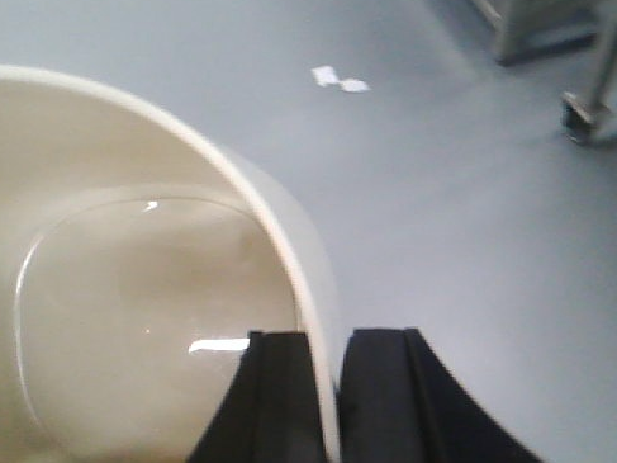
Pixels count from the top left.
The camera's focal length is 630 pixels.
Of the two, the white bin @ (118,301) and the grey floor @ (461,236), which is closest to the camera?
The white bin.
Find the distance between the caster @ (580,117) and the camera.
1.356 m.
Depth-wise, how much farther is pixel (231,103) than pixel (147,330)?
1.362 m.
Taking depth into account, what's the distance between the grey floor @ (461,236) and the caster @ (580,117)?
0.393 m.
